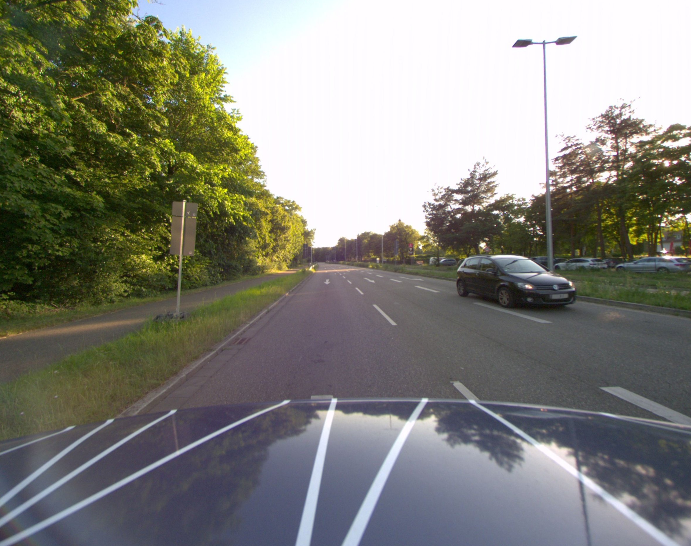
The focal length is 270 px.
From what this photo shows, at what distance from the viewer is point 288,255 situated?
5106 centimetres

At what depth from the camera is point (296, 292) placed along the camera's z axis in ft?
48.6

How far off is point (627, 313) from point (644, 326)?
1.58 meters

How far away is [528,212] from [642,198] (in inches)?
790

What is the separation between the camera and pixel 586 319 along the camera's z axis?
23.0 feet

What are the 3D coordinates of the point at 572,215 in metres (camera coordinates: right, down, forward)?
(36.29, -9.30, 44.35)

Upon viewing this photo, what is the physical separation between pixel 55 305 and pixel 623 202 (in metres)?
49.8

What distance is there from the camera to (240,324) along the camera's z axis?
22.3 feet

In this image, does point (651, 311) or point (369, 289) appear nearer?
point (651, 311)

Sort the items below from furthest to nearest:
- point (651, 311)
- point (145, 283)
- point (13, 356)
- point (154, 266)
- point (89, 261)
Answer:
point (154, 266), point (145, 283), point (89, 261), point (651, 311), point (13, 356)

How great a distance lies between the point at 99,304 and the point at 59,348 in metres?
4.95

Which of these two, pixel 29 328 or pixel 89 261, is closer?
pixel 29 328

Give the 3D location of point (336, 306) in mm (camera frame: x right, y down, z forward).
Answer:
(-375, 1234, 9930)

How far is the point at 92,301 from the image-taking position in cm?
859

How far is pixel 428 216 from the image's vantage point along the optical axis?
40.6 m

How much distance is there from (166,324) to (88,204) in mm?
5437

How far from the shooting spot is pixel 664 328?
238 inches

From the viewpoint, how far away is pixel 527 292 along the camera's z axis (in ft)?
25.1

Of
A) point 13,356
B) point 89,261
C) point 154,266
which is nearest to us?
point 13,356

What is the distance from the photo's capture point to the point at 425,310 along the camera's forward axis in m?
8.71

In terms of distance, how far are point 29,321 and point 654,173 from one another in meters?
49.1

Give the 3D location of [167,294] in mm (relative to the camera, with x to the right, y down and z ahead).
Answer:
(-8451, 1011, 12343)

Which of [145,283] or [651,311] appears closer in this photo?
[651,311]
